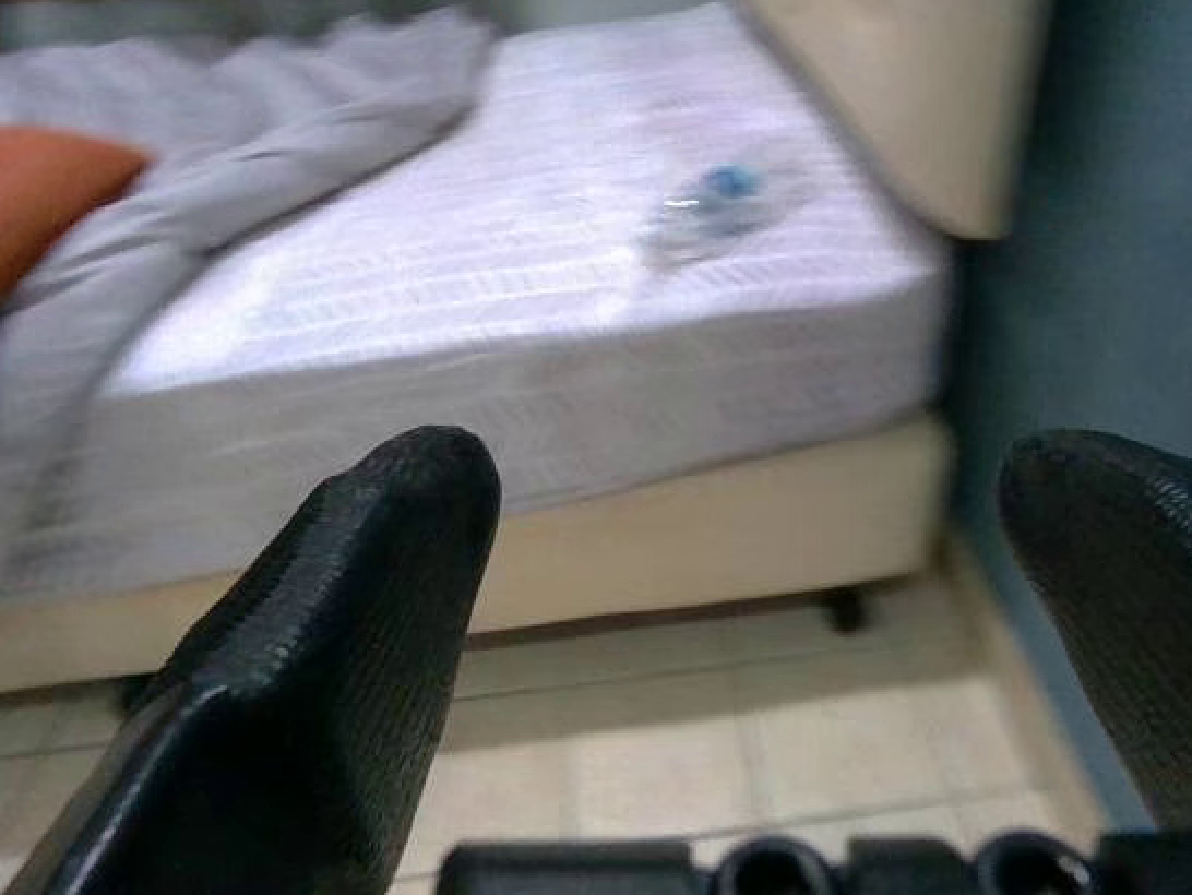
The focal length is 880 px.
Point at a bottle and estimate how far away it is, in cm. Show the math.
Location: (738, 197)
Edges: (706, 173), (741, 238)
Size in pixels = √((741 - 706)² + (238 - 173)²) = 74 px
Actual size ≈ 6.7 cm
Depth = focal length × actual size / size in pixels = 880 × 6.7 / 74 = 79.7 cm
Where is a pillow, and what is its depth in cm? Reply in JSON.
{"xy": [60, 175], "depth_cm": 81.2}
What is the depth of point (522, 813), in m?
0.850
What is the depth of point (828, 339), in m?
0.775
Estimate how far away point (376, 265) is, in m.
0.816
